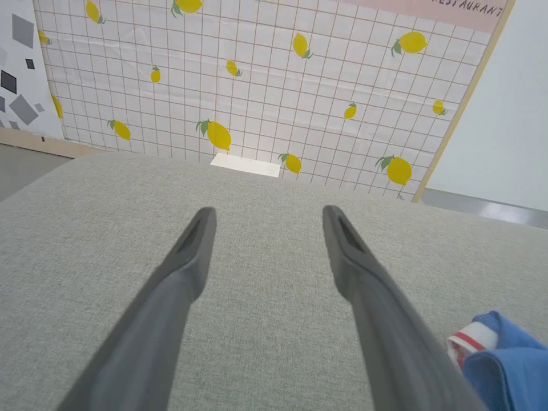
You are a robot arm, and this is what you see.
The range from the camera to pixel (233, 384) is 17 centimeters.
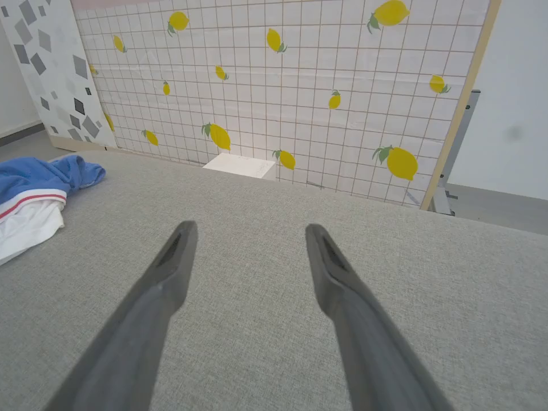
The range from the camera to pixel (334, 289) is 8 centimeters.
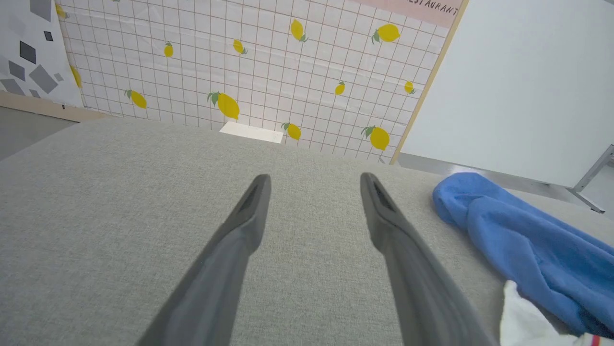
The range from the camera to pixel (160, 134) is 36 centimeters.
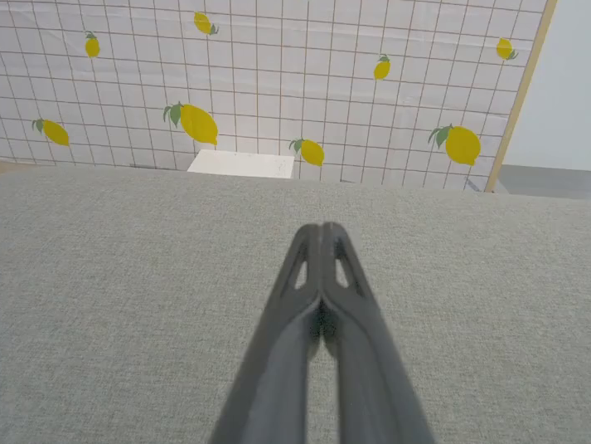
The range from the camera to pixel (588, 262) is 31 centimeters.
